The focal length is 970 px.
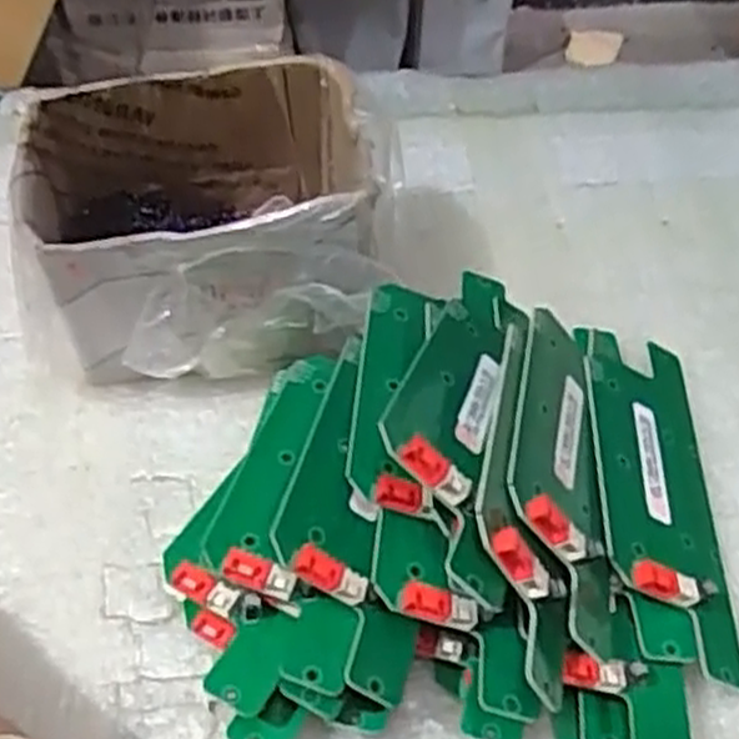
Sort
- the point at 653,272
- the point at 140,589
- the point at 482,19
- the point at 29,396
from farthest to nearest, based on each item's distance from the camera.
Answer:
the point at 482,19, the point at 653,272, the point at 29,396, the point at 140,589

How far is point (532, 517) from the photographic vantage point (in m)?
0.280

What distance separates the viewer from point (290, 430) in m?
0.329

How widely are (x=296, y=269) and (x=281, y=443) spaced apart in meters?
0.063

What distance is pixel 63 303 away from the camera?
1.132 ft

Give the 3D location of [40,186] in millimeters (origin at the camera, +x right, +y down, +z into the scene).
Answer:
(-117, -65, 345)

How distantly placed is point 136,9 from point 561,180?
114.9cm

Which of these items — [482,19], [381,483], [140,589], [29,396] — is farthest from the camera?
[482,19]

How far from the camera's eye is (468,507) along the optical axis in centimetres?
27.8

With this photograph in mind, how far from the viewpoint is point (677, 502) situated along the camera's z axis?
337mm

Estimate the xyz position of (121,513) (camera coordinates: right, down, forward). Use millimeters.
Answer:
(-89, 51, 350)

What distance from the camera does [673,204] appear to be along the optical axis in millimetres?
451

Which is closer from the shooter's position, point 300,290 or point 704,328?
point 300,290

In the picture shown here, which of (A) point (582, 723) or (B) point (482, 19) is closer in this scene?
(A) point (582, 723)

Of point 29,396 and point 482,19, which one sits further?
point 482,19

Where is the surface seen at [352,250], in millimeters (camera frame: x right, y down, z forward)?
(-6, -43, 349)

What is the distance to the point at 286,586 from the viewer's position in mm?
286

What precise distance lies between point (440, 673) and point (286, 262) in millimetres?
149

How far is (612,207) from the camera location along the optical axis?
0.445 meters

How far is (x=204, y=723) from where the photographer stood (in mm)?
307

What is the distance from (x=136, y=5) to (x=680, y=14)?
1.186 meters

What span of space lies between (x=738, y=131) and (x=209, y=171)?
0.271 metres

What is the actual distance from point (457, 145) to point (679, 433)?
0.186 m
